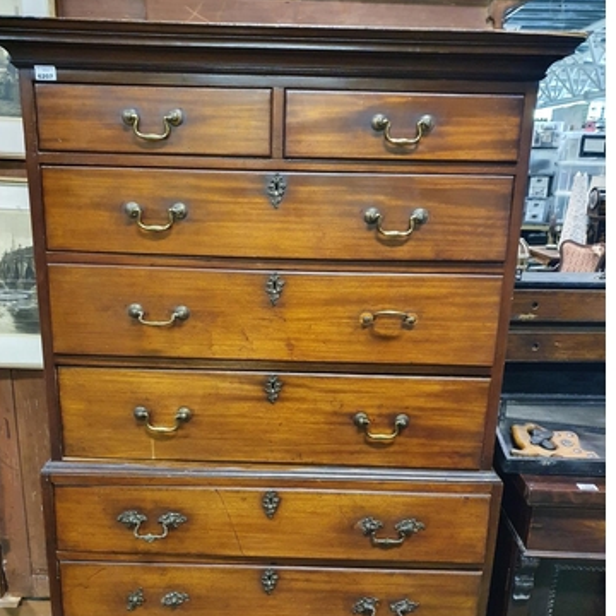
<question>Camera distance of the chest top molding? (in m)</question>
<answer>1.96m</answer>
<question>Give me the depth of the surface at x=17, y=356. (in m)</question>
<answer>2.77m</answer>
<question>Give the depth of the dark wood cabinet near x=548, y=567 relative to the camera. (in m)</question>
<answer>2.25m</answer>
<question>does the camera sit more than 3.9m from the wooden chest of drawers near x=274, y=372
Write 1 for yes and 0 for no.</question>
<answer>0</answer>
<question>Camera-to-brass hardware near x=141, y=521 range? (in m)</question>
<answer>2.24m</answer>
<question>Report the depth value at the surface at x=100, y=512. (in m)</question>
<answer>2.24m</answer>
<question>Guess how far the surface at x=317, y=262 is from the lens. (in m)</question>
<answer>2.09m</answer>
<question>What depth would a depth sensor at the camera report for the surface at x=175, y=447? (in m)</question>
<answer>2.21m</answer>
